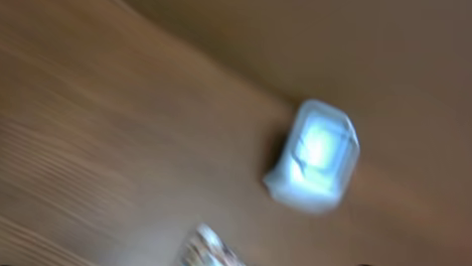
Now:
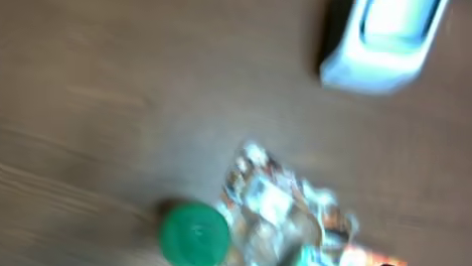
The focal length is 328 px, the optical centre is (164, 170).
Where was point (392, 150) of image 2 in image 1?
[314, 255]
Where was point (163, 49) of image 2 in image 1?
[151, 143]
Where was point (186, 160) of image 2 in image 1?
[154, 235]
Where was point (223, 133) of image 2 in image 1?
[188, 218]
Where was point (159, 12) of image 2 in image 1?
[152, 115]
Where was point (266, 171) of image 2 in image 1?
[218, 255]
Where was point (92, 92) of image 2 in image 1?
[86, 164]
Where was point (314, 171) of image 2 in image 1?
[255, 262]
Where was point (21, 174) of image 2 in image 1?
[6, 222]
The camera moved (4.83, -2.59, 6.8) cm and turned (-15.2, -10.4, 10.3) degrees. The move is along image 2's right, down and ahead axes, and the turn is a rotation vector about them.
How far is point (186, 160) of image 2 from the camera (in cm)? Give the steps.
In image 1: (154, 235)
Lens distortion: small
With the camera's turn undone = (154, 235) rotated by (15.2, 10.4, -10.3) degrees = (218, 143)
Disparity in x = 218 - 186 = 32 px
Pixels from centre = 218 - 164 = 54 px
Depth = (focal length · move right - pixels from centre · move ahead) / disparity = (328 · 4.83 - 54 · 6.8) / 32 = (1584.24 - 367.2) / 32 = 1217.04 / 32 = 38.0 cm
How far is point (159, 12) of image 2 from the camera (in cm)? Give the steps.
In image 1: (152, 115)
Lens distortion: small
With the camera's turn undone = (152, 115) rotated by (15.2, 10.4, -10.3) degrees = (194, 16)
Disparity in x = 194 - 159 = 35 px
Pixels from centre = 194 - 164 = 30 px
Depth = (focal length · move right - pixels from centre · move ahead) / disparity = (328 · 4.83 - 30 · 6.8) / 35 = (1584.24 - 204) / 35 = 1380.24 / 35 = 39.4 cm
